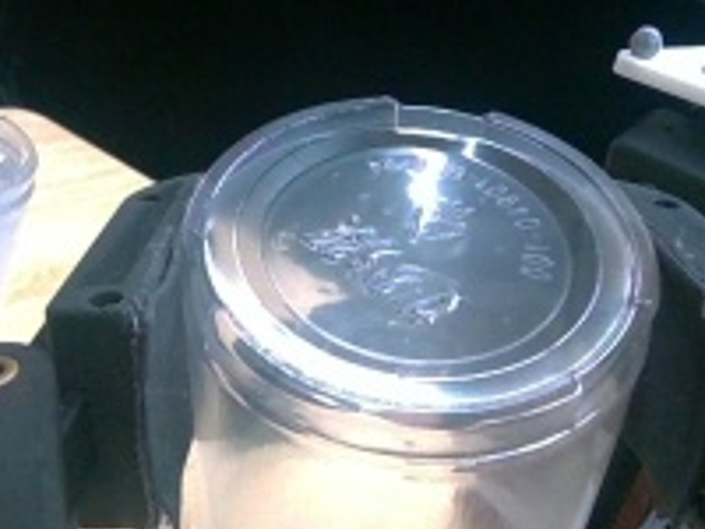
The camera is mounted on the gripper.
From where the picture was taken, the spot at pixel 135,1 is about one hundred twenty centimetres away.
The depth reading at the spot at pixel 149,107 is one hundred twenty-three centimetres.
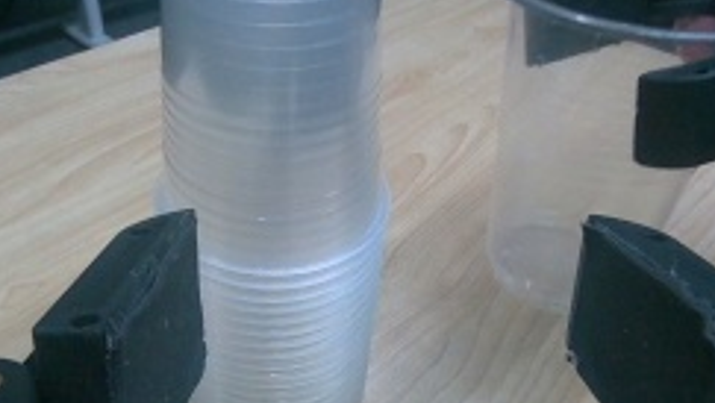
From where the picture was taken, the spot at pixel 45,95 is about forty-one centimetres away.
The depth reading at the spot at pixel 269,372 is nineteen centimetres.
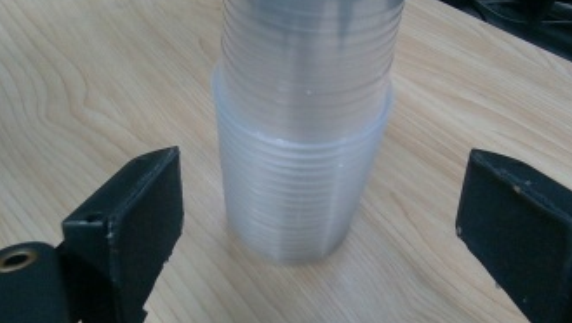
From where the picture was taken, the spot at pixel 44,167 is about twenty-two centimetres away.
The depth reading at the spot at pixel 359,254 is twenty centimetres.
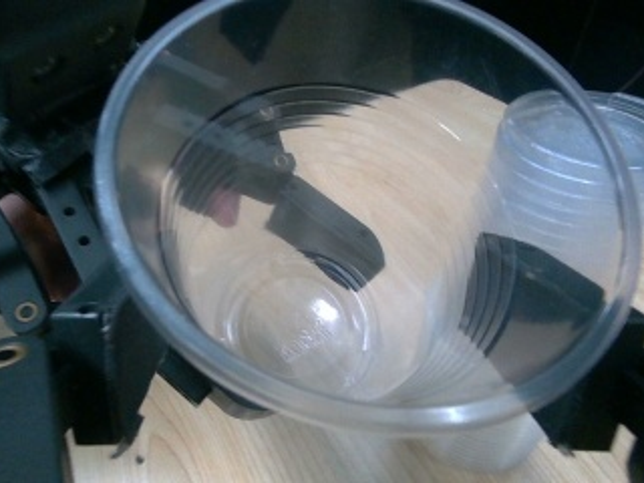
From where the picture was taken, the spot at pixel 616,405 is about eight centimetres away.
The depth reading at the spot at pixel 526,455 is twenty-three centimetres.
